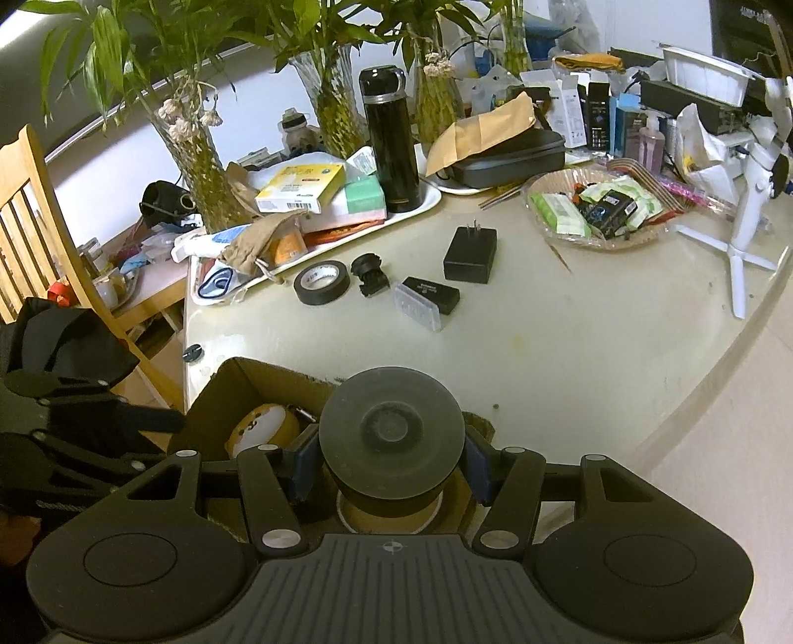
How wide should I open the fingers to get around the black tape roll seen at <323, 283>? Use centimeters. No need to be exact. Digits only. 7
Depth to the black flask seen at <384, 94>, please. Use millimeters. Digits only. 437
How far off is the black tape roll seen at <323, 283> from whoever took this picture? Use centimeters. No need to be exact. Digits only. 49
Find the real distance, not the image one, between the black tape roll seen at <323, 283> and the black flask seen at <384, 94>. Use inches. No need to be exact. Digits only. 11
